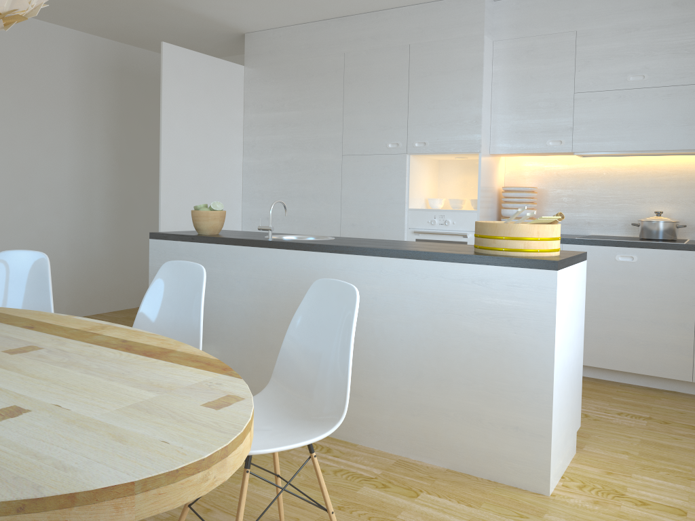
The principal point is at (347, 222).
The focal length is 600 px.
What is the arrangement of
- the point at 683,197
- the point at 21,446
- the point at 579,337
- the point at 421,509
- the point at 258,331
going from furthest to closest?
1. the point at 683,197
2. the point at 258,331
3. the point at 579,337
4. the point at 421,509
5. the point at 21,446

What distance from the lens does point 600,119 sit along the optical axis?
415 centimetres

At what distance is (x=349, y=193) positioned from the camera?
4998mm

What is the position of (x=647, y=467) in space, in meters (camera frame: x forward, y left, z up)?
(2.70, -1.35, -1.10)

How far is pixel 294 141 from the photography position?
5.29m

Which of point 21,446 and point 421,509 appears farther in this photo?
point 421,509

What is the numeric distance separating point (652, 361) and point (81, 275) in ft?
16.1

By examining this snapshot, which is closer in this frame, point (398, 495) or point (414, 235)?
point (398, 495)

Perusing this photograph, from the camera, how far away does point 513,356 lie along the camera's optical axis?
8.13 feet

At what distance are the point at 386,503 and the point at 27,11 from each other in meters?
2.09

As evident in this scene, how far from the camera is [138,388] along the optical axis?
4.51ft

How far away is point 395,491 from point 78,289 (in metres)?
4.33

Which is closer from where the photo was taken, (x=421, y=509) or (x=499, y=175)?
(x=421, y=509)

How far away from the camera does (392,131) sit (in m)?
4.78

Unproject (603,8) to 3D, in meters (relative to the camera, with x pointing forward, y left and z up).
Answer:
(4.12, -1.76, 1.47)

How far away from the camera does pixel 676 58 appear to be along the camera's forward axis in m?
3.90

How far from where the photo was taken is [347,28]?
498 centimetres

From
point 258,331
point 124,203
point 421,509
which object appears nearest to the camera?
point 421,509

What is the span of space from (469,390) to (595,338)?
1.82m

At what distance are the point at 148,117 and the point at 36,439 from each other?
5690mm

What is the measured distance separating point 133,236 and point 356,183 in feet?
8.76

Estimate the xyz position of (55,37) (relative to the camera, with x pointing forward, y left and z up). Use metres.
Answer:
(5.44, 2.64, 1.67)

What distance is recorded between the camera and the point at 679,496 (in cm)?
244
